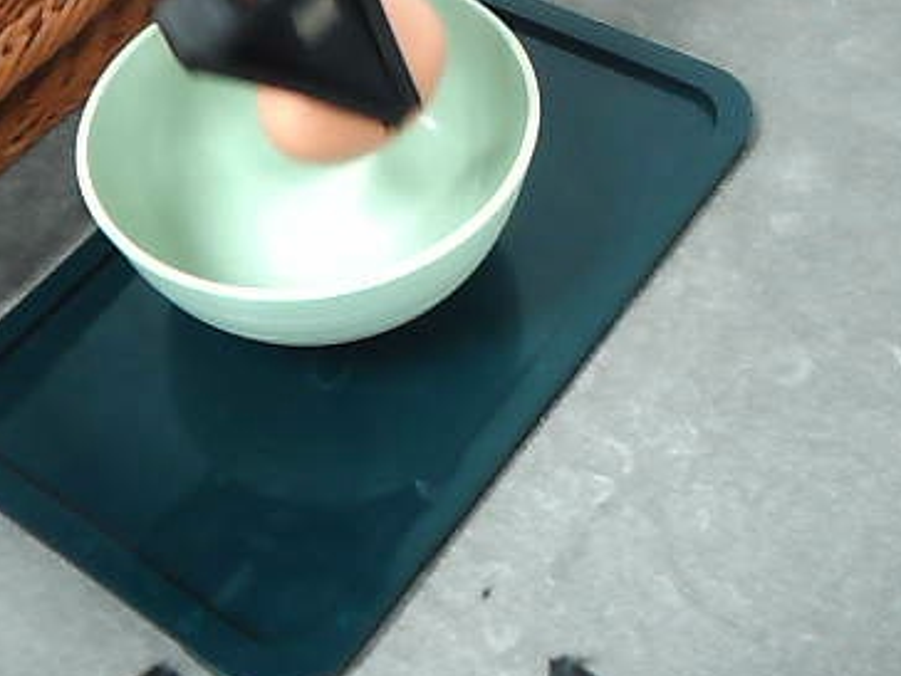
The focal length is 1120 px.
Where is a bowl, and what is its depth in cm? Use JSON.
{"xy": [278, 248], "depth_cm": 36.9}
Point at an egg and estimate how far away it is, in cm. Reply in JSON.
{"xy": [313, 130], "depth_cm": 31.5}
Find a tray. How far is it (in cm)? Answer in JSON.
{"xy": [263, 494], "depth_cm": 32.7}
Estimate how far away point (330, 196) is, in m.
0.373
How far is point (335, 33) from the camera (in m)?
0.282
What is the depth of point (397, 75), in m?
0.299
